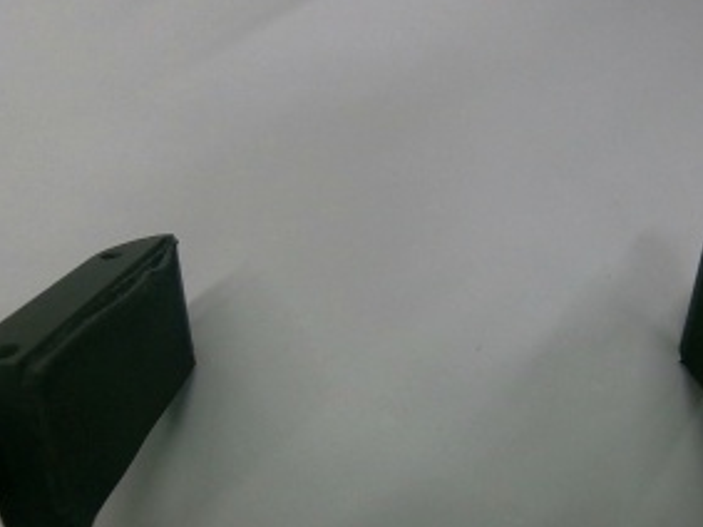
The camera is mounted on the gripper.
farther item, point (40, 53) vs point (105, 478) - Point (40, 53)
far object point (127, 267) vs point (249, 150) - Point (249, 150)
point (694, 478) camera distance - 9 cm
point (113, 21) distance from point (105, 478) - 11 cm
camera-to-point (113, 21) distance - 14 cm
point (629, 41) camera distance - 13 cm
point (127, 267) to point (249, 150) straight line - 5 cm
